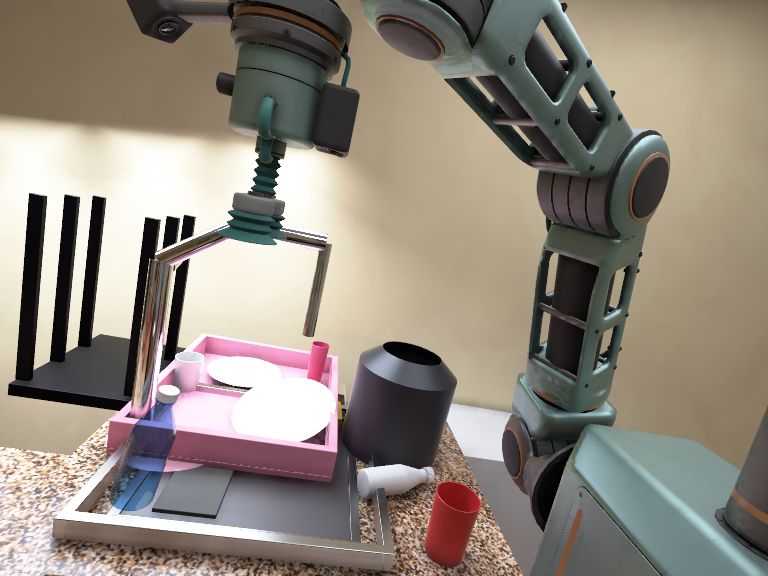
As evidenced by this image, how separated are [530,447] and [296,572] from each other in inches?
17.70

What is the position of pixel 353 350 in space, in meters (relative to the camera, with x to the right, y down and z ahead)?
(-0.118, 0.243, 1.619)

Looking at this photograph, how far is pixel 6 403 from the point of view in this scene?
1.52 metres

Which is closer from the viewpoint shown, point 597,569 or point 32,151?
point 597,569

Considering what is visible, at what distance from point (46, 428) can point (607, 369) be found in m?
1.91

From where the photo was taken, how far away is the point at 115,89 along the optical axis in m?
1.36

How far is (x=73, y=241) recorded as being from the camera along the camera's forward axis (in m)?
1.05

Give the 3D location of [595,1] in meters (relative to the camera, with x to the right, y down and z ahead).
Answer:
(0.742, -1.005, 1.462)

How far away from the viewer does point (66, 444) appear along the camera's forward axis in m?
1.57

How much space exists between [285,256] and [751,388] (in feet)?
6.85

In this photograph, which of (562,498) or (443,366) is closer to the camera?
(562,498)

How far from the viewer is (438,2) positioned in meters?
0.22

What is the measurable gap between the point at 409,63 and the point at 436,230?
58.3cm

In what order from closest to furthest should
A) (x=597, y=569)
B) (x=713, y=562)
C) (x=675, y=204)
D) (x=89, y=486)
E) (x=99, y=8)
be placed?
(x=713, y=562) → (x=597, y=569) → (x=89, y=486) → (x=99, y=8) → (x=675, y=204)

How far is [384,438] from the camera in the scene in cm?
98.4

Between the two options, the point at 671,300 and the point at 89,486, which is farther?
the point at 671,300

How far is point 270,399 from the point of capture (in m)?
1.12

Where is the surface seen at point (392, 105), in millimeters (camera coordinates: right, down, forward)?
(30, -639, 1459)

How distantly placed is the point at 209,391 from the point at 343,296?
59.7 cm

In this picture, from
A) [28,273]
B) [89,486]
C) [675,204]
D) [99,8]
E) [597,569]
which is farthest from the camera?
[675,204]

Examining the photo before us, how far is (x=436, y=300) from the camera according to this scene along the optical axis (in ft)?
5.30

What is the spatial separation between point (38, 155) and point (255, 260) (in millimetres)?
765

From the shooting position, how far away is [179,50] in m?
1.36
